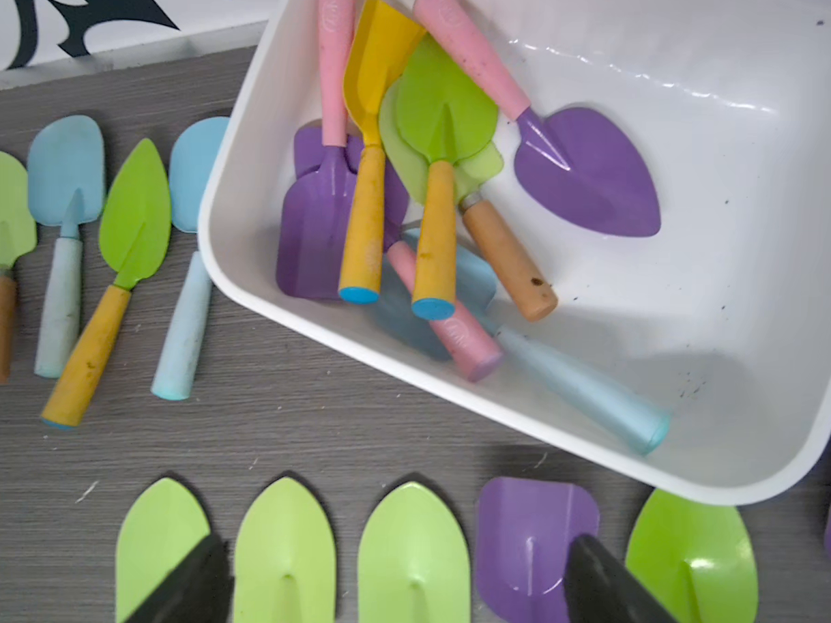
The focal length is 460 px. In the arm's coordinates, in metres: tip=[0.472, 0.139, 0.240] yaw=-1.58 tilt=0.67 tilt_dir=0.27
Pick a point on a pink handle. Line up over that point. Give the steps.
Pink handle: at (478, 52)
Going straight down, the gripper lands at: (477, 435)
Gap right in the picture ≈ 0.008 m
Gap up in the picture ≈ 0.230 m
Picture right, in the arm's axes = (cos(yaw), sin(yaw)) = (cos(-1.58), sin(-1.58)) = (-0.009, -1.000)
Picture up, in the arm's axes = (-sin(yaw), cos(yaw)) = (1.000, -0.009)
Move = gap right × picture right + gap up × picture up = 0.008 × (-0.009, -1.000) + 0.230 × (1.000, -0.009) = (0.230, -0.010) m
Target = tip + move = (0.472, 0.139) + (0.230, -0.010) = (0.702, 0.129) m
Length of the move = √(0.230² + (-0.010)²) = 0.230 m
Already lined up (within 0.02 m)? 0.230 ≥ 0.02, so no
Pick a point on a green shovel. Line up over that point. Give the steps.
Green shovel: at (445, 108)
Going straight down, the gripper lands at: (477, 435)
Gap right in the picture ≈ -0.017 m
Gap up in the picture ≈ 0.206 m
Picture right, in the arm's axes = (cos(yaw), sin(yaw)) = (cos(-1.58), sin(-1.58)) = (-0.009, -1.000)
Picture up, in the arm's axes = (-sin(yaw), cos(yaw)) = (1.000, -0.009)
Move = gap right × picture right + gap up × picture up = -0.017 × (-0.009, -1.000) + 0.206 × (1.000, -0.009) = (0.206, 0.015) m
Target = tip + move = (0.472, 0.139) + (0.206, 0.015) = (0.678, 0.154) m
Length of the move = √(0.206² + 0.015²) = 0.207 m
Already lined up (within 0.02 m)? 0.207 ≥ 0.02, so no
